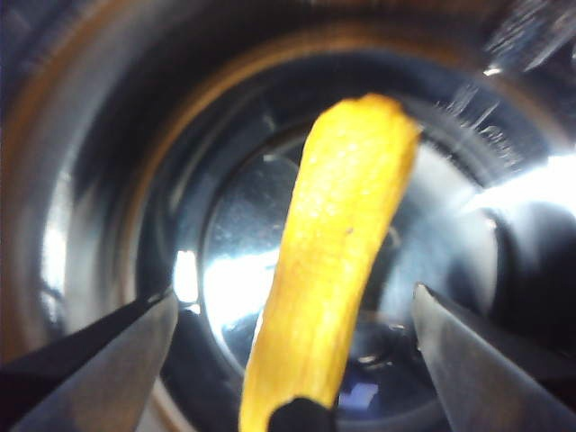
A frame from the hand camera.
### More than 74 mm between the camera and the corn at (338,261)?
yep

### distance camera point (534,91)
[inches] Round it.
Roughly 5 in from the viewpoint.

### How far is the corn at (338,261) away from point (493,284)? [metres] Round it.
It comes to 0.08 m.

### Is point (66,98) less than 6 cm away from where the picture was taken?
nope

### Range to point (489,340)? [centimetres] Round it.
Point (489,340) sits about 9 cm away.

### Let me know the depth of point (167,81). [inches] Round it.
6 in, roughly.

